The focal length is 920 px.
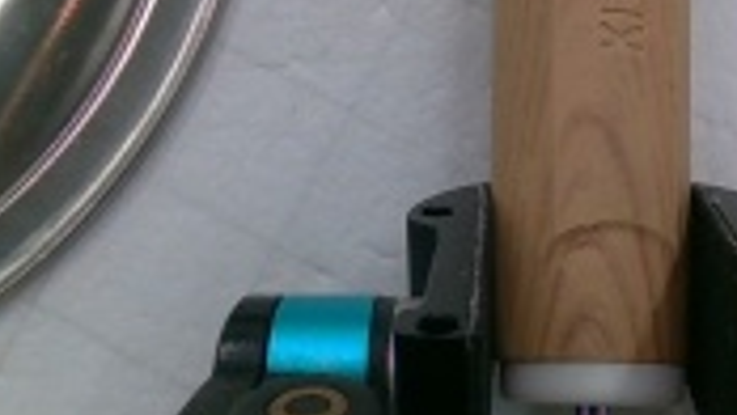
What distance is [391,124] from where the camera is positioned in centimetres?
11.7

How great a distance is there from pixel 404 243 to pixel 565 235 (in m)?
0.033

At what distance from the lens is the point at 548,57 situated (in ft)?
0.289

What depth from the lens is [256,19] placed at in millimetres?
122

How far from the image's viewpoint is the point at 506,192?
0.295 feet

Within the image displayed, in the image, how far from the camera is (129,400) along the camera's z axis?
0.117 m

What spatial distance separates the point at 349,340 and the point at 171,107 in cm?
5.6

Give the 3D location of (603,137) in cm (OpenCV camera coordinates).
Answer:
(2.2, -0.7, 8.5)

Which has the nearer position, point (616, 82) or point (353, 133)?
point (616, 82)

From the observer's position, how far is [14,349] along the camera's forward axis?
0.394ft

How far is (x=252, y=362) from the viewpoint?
78 mm

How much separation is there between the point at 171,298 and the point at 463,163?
1.57 inches

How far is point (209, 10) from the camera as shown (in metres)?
0.122

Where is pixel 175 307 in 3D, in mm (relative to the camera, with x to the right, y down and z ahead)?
(-23, 12, 118)

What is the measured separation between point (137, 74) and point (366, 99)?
0.028m

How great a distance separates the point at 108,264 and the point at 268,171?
0.075 ft

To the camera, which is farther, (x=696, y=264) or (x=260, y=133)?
(x=260, y=133)

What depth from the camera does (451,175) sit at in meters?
0.116

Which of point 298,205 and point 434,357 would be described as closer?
point 434,357

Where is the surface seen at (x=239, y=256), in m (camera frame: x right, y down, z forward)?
(-0.016, 0.006, 0.118)

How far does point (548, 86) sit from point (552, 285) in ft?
0.063
